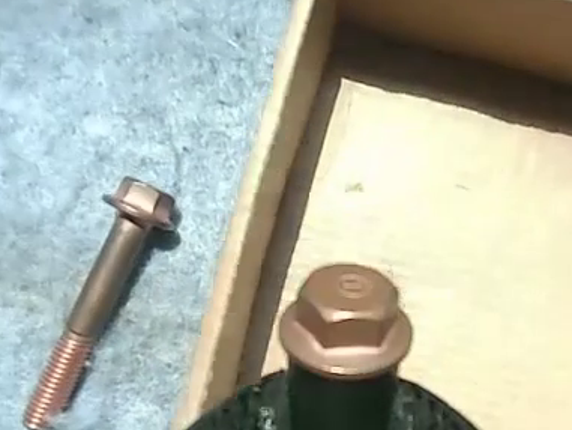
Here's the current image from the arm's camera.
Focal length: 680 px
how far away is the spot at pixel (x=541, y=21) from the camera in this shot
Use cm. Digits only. 17.9
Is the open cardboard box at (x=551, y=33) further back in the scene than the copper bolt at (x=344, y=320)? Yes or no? Yes
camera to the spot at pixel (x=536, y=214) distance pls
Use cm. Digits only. 20.4
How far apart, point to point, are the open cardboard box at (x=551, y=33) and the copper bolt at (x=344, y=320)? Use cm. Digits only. 12.8
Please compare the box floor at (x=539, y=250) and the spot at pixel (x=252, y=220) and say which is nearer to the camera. spot at pixel (x=252, y=220)
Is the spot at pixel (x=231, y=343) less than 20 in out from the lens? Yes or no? Yes
